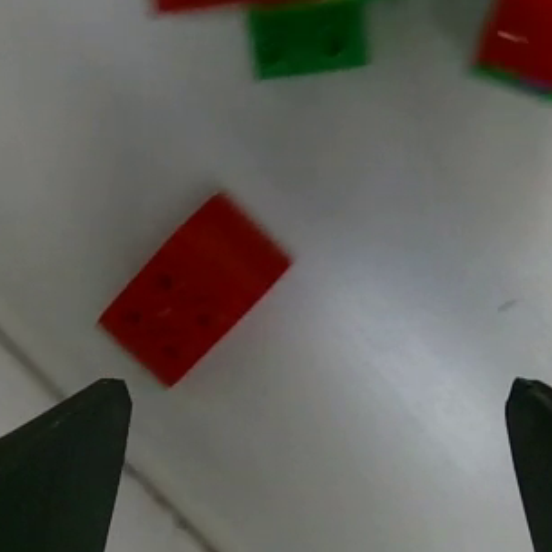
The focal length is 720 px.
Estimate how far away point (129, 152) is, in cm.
21.8
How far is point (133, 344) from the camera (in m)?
0.22
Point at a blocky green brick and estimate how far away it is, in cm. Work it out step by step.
Pixel: (299, 38)
Edges: (252, 45), (365, 32)
Size in the image = √((365 − 252)² + (45 − 32)²) = 114 px
Real size ≈ 3.0 cm
Distance = focal length × real size ÷ size in the image = 720 × 3.0 ÷ 114 = 18.9 cm
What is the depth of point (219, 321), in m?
0.21
